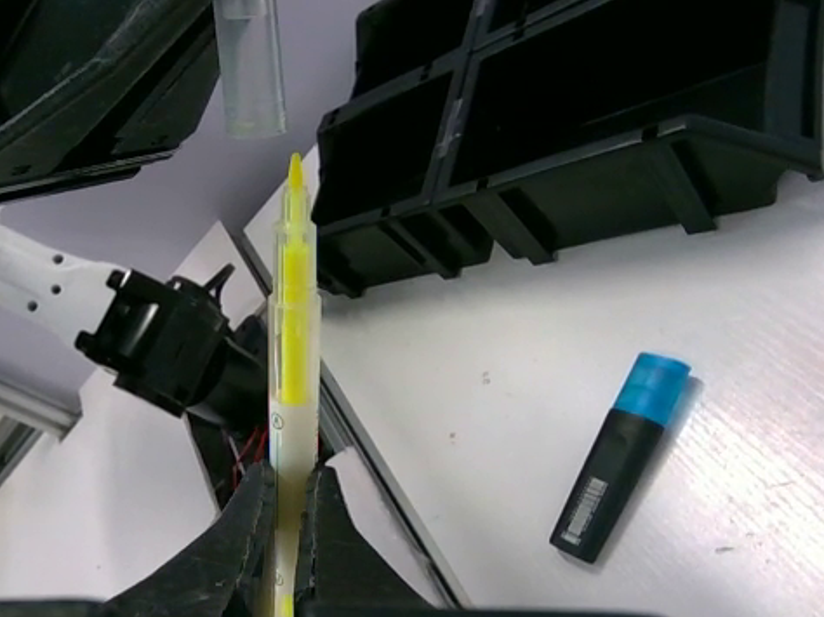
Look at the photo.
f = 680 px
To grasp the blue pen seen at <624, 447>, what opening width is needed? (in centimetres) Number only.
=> 2.4
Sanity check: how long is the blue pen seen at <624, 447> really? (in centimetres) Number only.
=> 10.3
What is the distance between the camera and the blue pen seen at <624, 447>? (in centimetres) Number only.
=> 31.8
